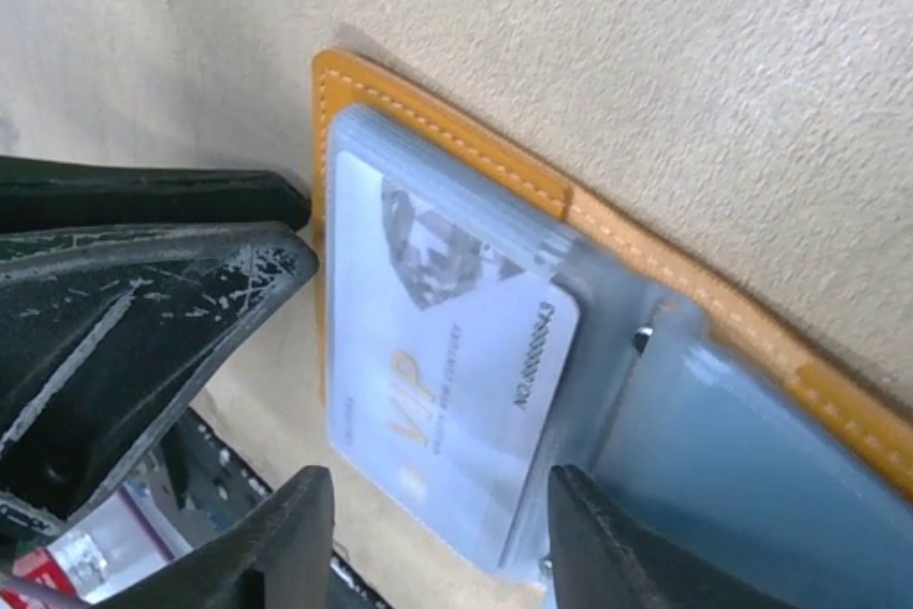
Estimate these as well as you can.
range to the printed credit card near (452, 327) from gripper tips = 2.9 centimetres.
